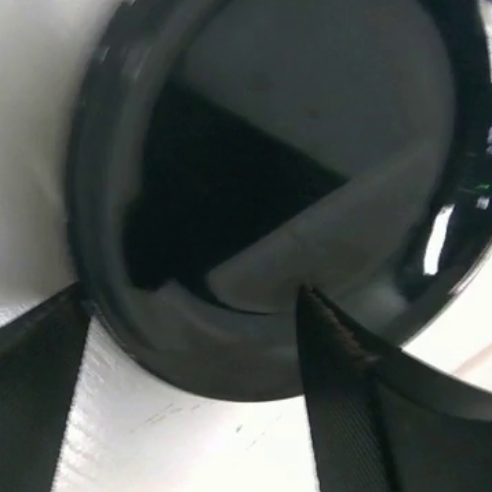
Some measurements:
Operator: how much further forward from the fingertips to the black plate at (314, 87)
[millimetres] Number only.
Robot: 35
Operator: left/right distance from the fingertips to the black plate
[millimetres] Number only. Use signs: + is right.
Robot: +33
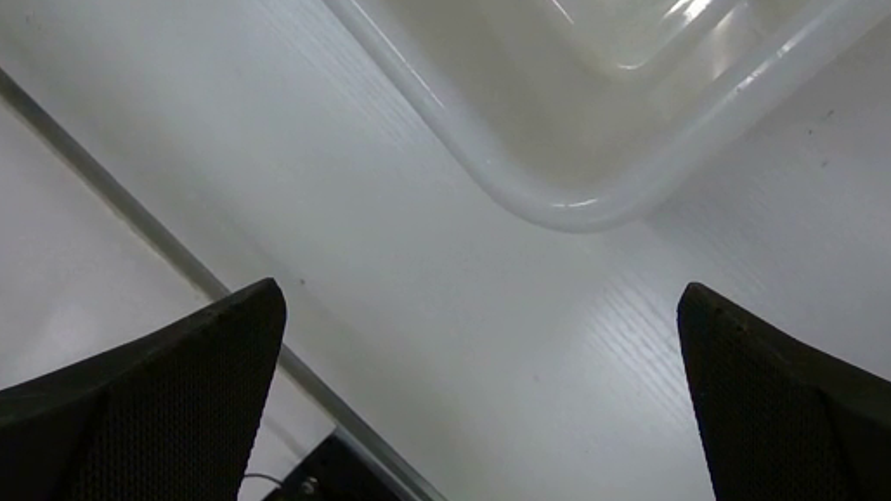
Operator: how much further forward from the fingertips to the large translucent whitish plastic bin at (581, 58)
[millimetres] Number only.
Robot: 192
Operator: left/right distance from the fingertips to the large translucent whitish plastic bin
[millimetres] Number only. Count right as positive.
Robot: +42
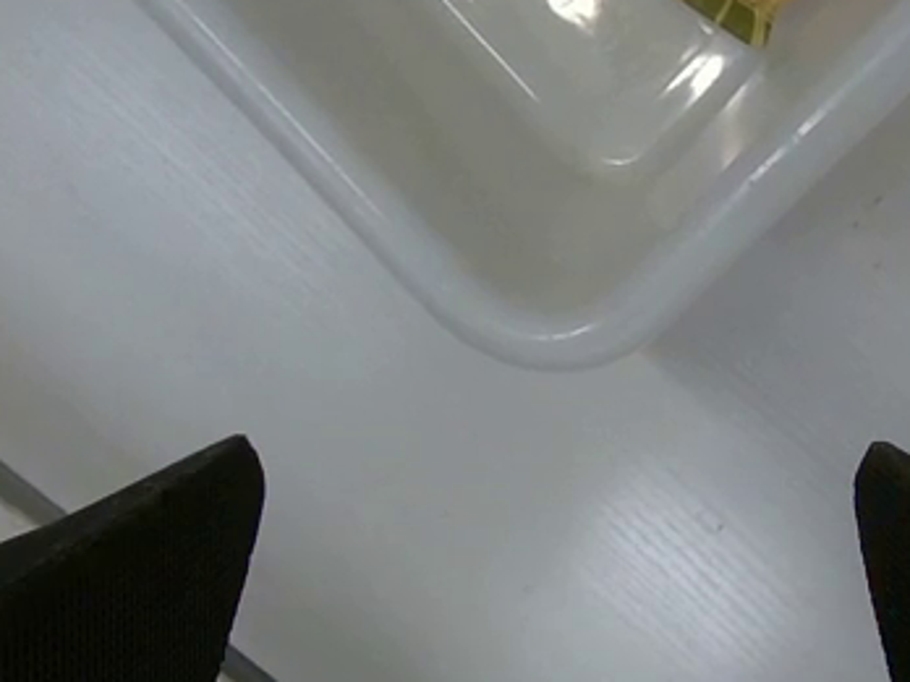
Operator: how much further forward from the fingertips to the large translucent whitish plastic bin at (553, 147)
[millimetres] Number only.
Robot: 218
Operator: left/right distance from the fingertips to the large translucent whitish plastic bin
[millimetres] Number only. Positive means right.
Robot: -12
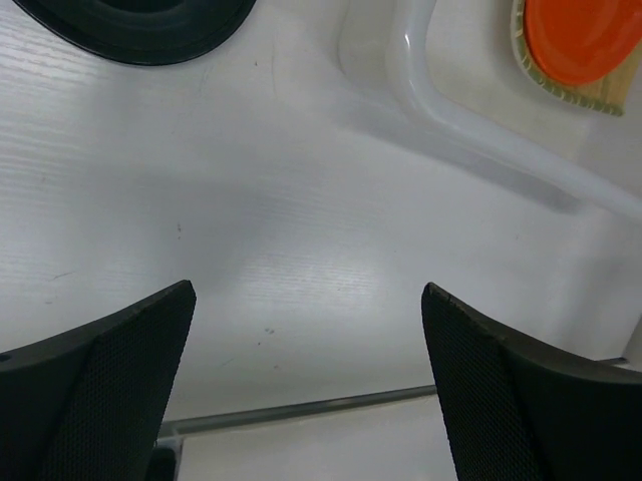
Operator: how much further forward from the fingertips to the plastic bin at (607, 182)
[millimetres] Number only.
Robot: 135
Operator: left/right distance from the fingertips to the orange plate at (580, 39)
[millimetres] Number only. Count right as positive.
Robot: +238
